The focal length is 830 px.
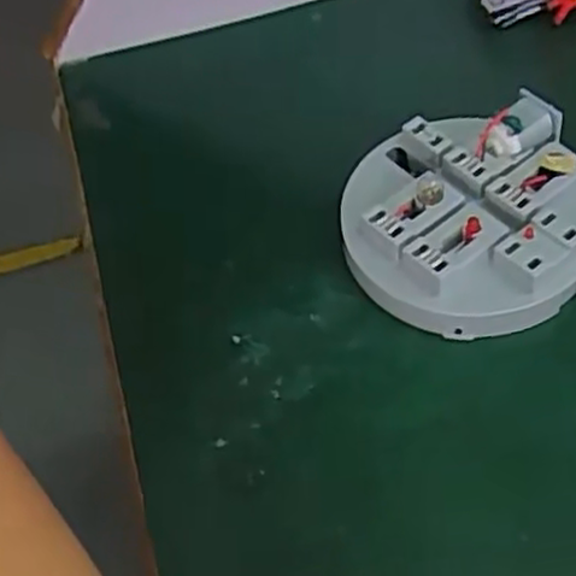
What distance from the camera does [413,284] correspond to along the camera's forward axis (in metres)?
0.310

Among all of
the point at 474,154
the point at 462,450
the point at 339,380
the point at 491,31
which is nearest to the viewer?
the point at 462,450

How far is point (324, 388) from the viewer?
30.3 cm

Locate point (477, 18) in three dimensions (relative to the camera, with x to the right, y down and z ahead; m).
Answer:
(0.096, -0.134, 0.422)

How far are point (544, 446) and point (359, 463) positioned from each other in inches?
2.51

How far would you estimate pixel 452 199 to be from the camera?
0.325 metres

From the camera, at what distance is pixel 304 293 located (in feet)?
1.107

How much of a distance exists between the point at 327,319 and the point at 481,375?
6.5cm

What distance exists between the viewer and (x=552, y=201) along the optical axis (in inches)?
12.45

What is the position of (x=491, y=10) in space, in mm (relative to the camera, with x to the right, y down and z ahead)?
(101, -136, 415)

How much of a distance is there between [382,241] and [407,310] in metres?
0.028

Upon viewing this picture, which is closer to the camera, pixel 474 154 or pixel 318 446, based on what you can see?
pixel 318 446

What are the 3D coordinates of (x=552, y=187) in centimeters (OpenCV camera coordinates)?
(10.4, -4.0, 32.0)

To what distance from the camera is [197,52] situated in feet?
1.480

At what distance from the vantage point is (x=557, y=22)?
1.358ft

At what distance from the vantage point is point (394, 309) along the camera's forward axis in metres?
0.318

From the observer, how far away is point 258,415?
30.3 cm

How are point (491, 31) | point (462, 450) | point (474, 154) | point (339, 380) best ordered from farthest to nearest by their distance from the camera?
point (491, 31), point (474, 154), point (339, 380), point (462, 450)

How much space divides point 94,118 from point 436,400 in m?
0.229

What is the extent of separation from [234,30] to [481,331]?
226 millimetres

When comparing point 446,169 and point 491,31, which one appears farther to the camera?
point 491,31

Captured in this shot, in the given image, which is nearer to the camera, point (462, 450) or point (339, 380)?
point (462, 450)

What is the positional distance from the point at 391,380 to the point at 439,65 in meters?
0.211
